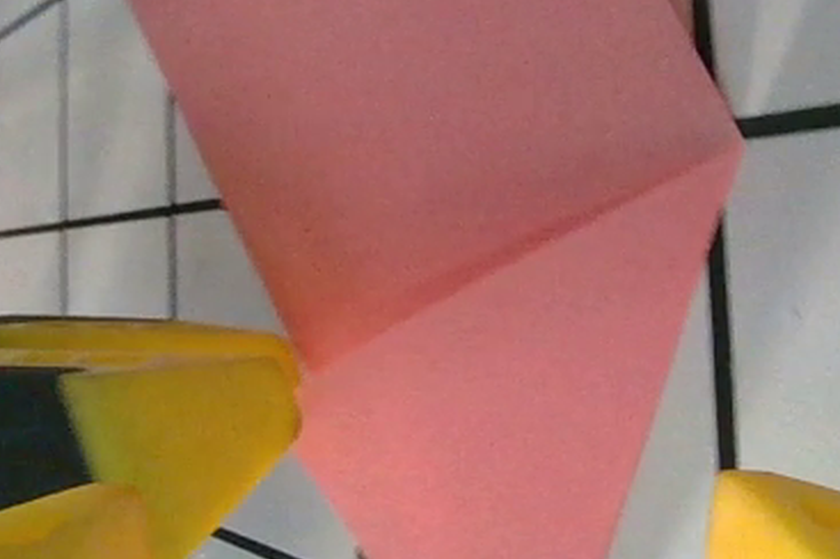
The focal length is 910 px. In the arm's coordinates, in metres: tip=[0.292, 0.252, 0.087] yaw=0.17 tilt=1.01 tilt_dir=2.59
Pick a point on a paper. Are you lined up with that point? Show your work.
Paper: at (465, 136)
Where the gripper would land, going straight down: (790, 446)
Gap right in the image: about -0.049 m
Gap up in the image: about 0.055 m
Image right, in the arm's axes = (cos(yaw), sin(yaw)) = (cos(0.17), sin(0.17)) = (0.986, 0.169)
Image up, in the arm's axes = (-sin(yaw), cos(yaw)) = (-0.169, 0.986)
Move = gap right * image right + gap up * image up = -0.049 * (0.986, 0.169) + 0.055 * (-0.169, 0.986) = (-0.058, 0.046) m
Target = tip + move = (0.292, 0.252) + (-0.058, 0.046) = (0.234, 0.298) m
Length of the move = sqrt((-0.058)^2 + 0.046^2) = 0.074 m
Lined up (within 0.02 m)? 0.074 >= 0.02, so no
